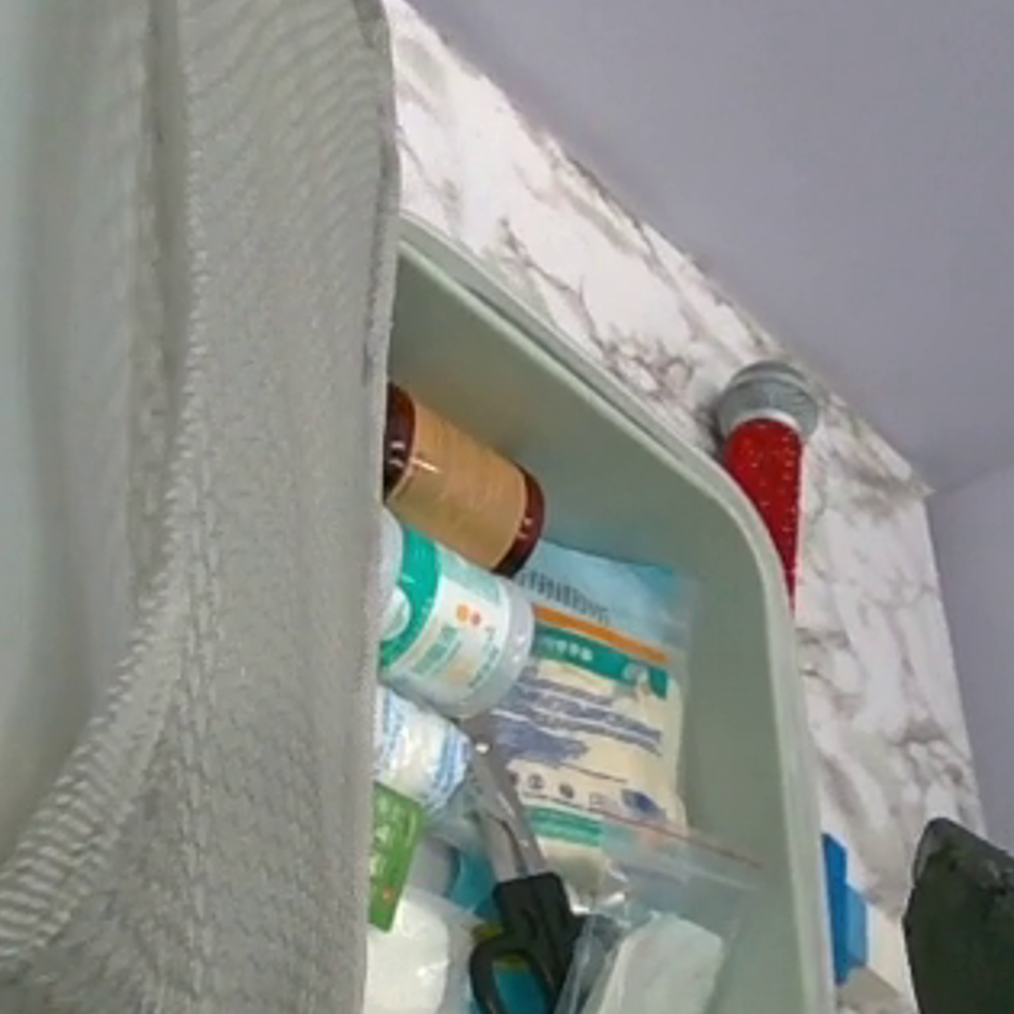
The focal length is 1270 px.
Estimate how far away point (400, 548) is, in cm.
34.0
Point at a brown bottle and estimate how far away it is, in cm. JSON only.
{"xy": [449, 484], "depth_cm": 37.0}
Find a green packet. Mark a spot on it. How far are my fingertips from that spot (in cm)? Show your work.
Where the fingertips would meet: pixel (543, 853), depth ≈ 14.9 cm
Green packet: pixel (400, 822), depth ≈ 32.7 cm
Ahead = object depth - fingertip depth = 32.7 - 14.9 = 17.8 cm
Right of the fingertips ≈ -4.5 cm
Down from the fingertips ≈ 1.4 cm
Straight-line distance = √(ahead² + right² + down²) = √(17.8² + (-4.5)² + 1.4²) = 18.4 cm
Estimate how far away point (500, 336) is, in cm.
36.2
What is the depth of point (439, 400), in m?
0.38
